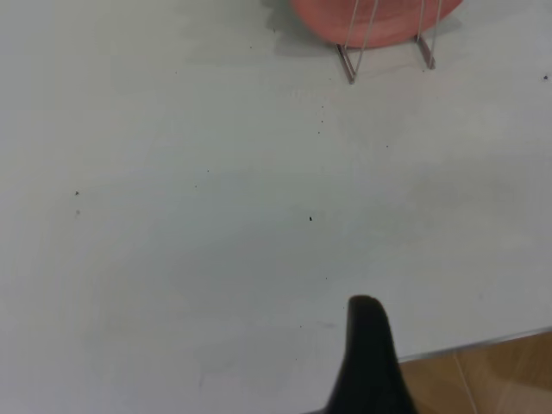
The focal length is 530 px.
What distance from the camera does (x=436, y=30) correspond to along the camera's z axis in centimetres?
53.7

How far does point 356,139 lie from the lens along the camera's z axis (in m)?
0.468

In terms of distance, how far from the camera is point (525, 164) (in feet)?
1.474

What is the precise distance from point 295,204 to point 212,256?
8.0 centimetres

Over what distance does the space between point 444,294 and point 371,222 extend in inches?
3.08

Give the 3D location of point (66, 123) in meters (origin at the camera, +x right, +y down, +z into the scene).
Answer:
(-0.193, -0.080, 0.478)

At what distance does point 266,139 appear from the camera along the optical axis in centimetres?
47.0

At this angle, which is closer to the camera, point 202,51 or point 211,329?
point 211,329

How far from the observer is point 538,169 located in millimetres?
446

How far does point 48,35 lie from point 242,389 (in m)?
0.398

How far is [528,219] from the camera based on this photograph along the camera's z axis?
16.58 inches

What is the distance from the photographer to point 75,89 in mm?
498

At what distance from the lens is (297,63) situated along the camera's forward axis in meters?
0.514

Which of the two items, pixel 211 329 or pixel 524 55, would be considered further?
pixel 524 55

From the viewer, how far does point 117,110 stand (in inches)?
19.06

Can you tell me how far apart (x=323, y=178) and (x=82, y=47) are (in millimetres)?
275

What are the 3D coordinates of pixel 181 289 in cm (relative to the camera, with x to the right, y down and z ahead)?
(-7.6, 5.8, 39.9)

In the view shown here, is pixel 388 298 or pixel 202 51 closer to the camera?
pixel 388 298

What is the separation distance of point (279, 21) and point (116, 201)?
0.251 meters

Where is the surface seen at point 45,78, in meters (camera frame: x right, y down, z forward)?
(-0.224, -0.128, 0.504)

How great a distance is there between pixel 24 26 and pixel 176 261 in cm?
31.4
